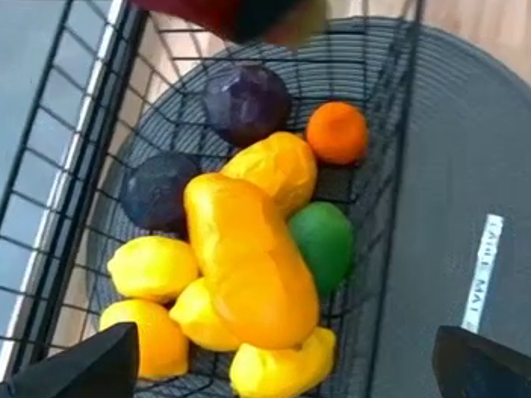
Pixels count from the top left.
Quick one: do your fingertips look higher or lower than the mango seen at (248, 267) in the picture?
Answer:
Lower
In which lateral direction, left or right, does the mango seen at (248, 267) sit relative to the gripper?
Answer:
Left
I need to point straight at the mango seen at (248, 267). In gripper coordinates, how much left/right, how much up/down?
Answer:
Left by 0.013 m, then down by 0.041 m
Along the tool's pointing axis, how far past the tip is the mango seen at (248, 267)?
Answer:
0.164 m
